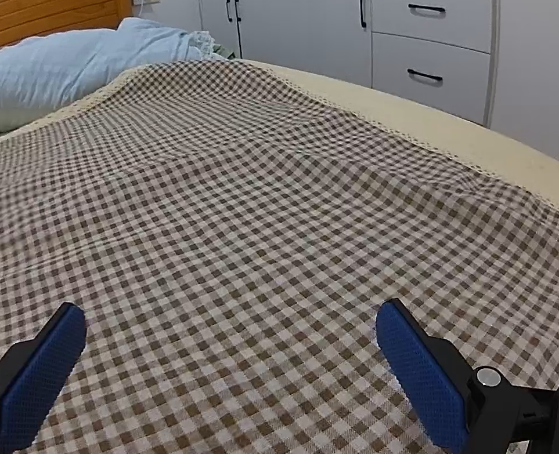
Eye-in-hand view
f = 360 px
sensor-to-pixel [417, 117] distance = 50 cm
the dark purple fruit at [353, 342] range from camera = dark purple fruit not visible
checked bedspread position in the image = [262, 194]
